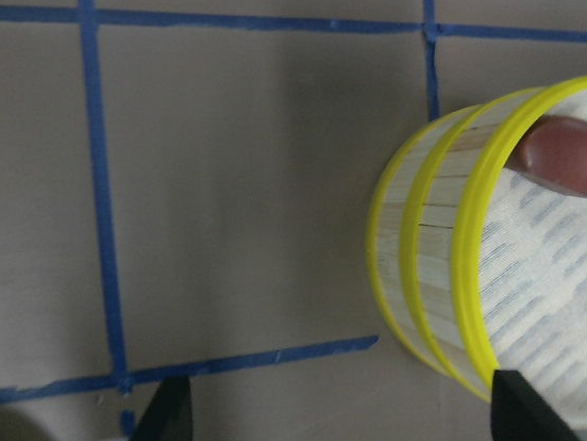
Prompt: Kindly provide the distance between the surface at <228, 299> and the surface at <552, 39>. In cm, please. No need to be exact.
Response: approximately 34cm

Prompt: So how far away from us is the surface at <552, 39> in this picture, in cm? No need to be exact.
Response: approximately 41cm

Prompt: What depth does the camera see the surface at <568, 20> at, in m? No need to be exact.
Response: approximately 0.41m

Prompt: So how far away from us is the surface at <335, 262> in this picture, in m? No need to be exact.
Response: approximately 0.36m

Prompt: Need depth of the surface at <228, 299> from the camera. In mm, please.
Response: approximately 345mm

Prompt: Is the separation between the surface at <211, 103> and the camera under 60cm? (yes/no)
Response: yes

